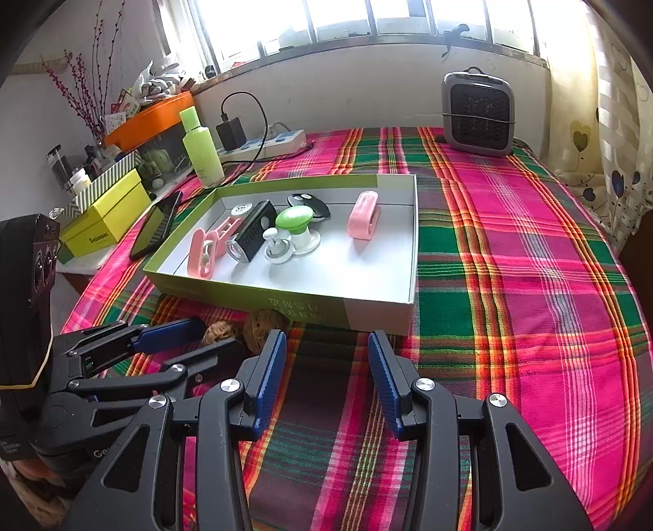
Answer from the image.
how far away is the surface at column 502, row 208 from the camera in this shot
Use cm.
About 21.2 cm.
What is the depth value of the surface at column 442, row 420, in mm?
About 60 mm.
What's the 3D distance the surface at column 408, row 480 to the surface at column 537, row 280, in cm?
About 17.2 cm.
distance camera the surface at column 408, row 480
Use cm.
About 9.0 cm.
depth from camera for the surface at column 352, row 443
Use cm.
About 11.2 cm.
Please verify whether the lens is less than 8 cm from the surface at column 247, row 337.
No.
